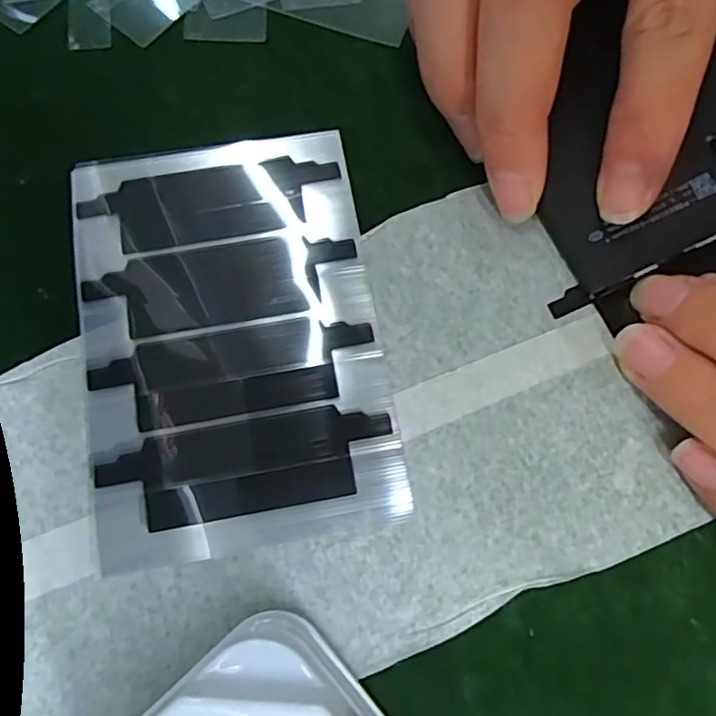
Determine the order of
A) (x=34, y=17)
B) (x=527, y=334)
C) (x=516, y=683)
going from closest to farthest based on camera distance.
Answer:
(x=516, y=683)
(x=527, y=334)
(x=34, y=17)

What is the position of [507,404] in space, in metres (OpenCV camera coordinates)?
(0.033, 0.010, 0.137)

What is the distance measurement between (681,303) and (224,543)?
0.109m

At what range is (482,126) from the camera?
0.136 meters

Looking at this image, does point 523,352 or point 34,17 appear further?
point 34,17

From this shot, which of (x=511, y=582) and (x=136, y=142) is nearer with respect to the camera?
(x=511, y=582)

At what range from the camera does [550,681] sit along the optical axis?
4.80 inches

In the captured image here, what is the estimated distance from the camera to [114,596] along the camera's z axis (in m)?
0.125

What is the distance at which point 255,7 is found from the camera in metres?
0.165

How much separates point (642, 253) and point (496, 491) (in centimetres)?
6.5

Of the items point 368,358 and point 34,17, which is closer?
point 368,358

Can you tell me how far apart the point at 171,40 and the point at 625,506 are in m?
0.159

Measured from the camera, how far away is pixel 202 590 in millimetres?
126

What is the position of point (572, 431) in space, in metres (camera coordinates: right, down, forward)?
(0.047, 0.016, 0.135)

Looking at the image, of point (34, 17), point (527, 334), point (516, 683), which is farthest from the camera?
point (34, 17)

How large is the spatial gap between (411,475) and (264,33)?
12.2 centimetres

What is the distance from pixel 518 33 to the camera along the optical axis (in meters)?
0.123

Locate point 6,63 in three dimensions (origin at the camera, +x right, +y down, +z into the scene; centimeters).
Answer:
(-9.1, -7.6, 15.9)

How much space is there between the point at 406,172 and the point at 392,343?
0.045 meters

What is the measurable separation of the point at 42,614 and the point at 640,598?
0.398 ft

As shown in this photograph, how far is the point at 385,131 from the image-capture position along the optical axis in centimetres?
15.7

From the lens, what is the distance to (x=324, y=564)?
128mm

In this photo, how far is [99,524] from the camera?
0.128 meters
